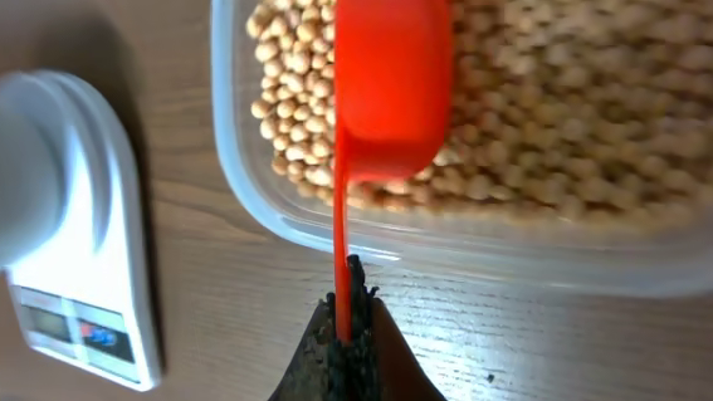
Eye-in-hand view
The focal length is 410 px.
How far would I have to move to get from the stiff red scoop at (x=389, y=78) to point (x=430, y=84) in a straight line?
About 11 millimeters.
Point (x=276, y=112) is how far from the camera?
About 144 millimeters.
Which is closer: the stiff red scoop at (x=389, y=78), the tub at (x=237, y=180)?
The stiff red scoop.
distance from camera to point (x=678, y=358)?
About 156 millimeters.
